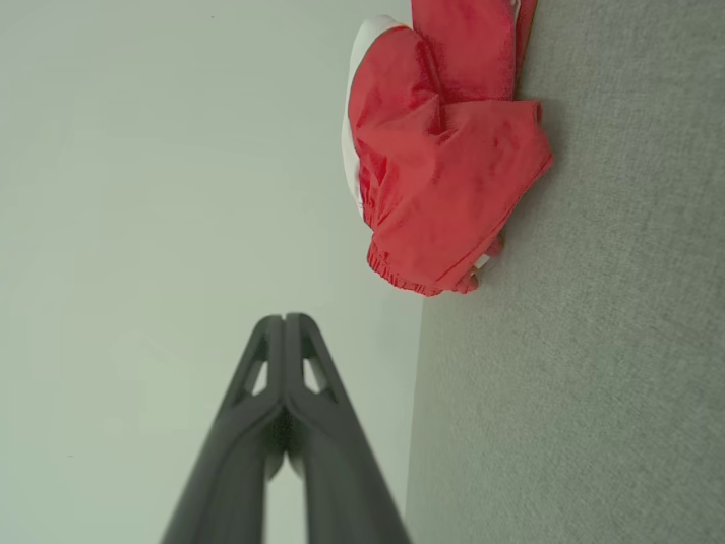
Looking at pixel <391, 185> and pixel <545, 159>, the one further back is pixel <391, 185>.
Seen from the camera, pixel <582, 447> lies at a depth of 22 cm.
The distance from pixel <479, 426> to pixel <597, 526> is 9 cm.
Pixel <391, 185> and pixel <582, 447> sit about 15 cm from each other.
Judging by eye, pixel <597, 526> is 22 cm from the camera.
The distance from pixel <679, 258> to pixel <545, 159> is 7 cm.
Looking at pixel <679, 258> and pixel <401, 187>, the one further back is pixel <401, 187>.
